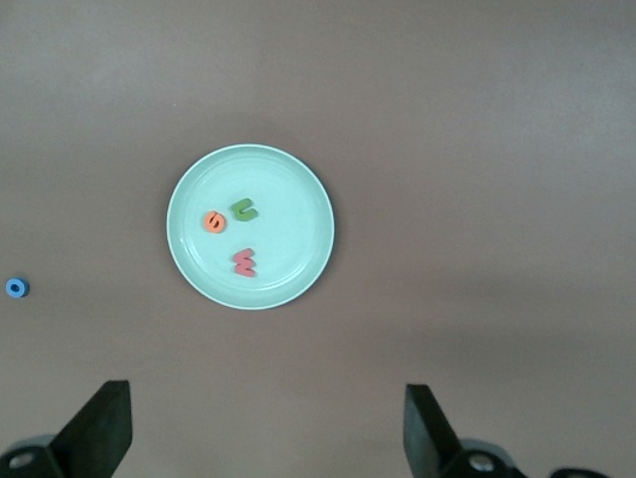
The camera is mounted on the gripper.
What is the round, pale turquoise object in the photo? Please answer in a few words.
A plate

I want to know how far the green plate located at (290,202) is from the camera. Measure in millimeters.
approximately 564 millimeters

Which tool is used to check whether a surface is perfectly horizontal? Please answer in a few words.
A spirit level

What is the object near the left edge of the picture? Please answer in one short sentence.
It is a small, blue, rounded object with a hole in it, resembling a ring or a letter O.

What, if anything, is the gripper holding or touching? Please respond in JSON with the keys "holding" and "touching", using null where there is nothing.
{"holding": null, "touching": null}

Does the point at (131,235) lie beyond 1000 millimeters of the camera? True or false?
false

